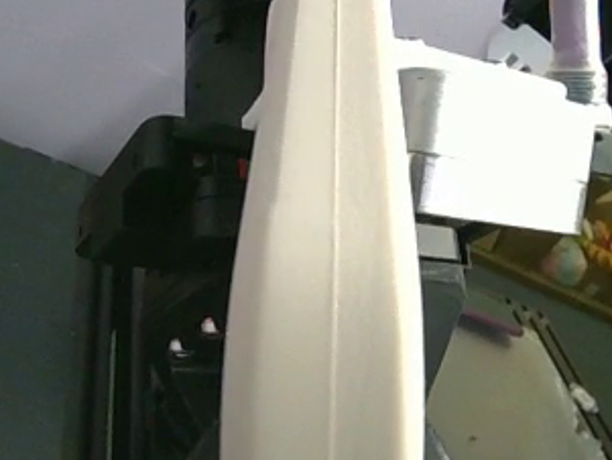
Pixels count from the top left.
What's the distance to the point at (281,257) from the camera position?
Somewhere near 62mm.

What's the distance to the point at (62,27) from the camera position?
Somewhere near 677mm.

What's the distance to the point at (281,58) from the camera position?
Somewhere near 76mm.

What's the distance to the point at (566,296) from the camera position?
Somewhere near 3856mm.

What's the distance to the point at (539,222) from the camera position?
Somewhere near 136mm.

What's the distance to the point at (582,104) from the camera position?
Somewhere near 139mm.

